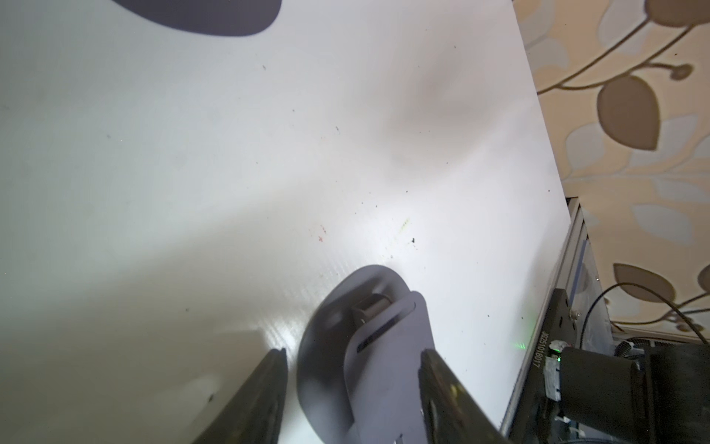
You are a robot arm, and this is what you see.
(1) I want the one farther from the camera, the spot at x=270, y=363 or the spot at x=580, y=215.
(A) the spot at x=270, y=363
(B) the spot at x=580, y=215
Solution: B
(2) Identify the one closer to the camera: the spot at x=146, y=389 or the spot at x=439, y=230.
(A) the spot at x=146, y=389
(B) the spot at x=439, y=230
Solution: A
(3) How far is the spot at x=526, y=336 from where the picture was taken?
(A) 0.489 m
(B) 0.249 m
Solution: B
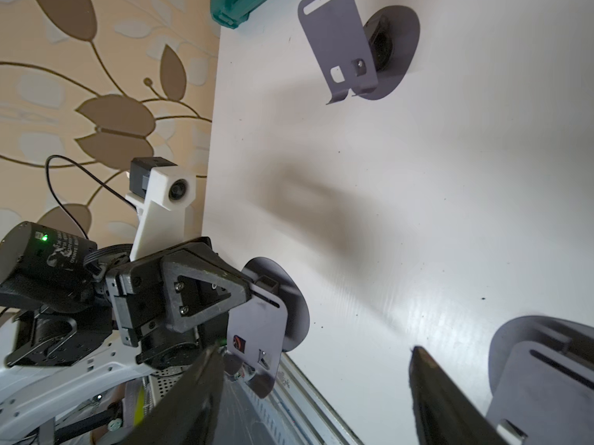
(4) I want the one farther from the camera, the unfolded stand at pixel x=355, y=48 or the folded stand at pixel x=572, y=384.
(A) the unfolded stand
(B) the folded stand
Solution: A
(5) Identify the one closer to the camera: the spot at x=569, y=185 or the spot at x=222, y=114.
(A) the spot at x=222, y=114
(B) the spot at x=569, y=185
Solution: B
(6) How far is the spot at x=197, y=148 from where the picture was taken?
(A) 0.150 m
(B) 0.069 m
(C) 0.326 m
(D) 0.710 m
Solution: D
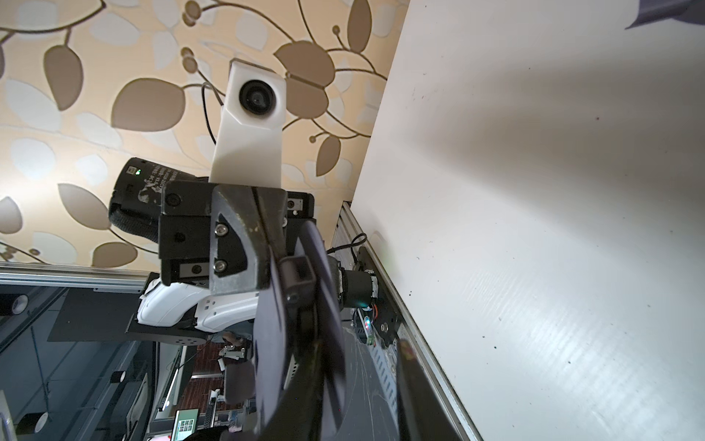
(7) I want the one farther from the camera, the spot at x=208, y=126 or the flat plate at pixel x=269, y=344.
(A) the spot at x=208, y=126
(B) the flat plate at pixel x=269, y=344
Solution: A
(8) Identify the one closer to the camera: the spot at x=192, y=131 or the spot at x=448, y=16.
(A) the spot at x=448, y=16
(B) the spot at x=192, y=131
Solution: A
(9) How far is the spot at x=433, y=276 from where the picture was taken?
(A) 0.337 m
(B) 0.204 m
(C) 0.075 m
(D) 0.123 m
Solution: A
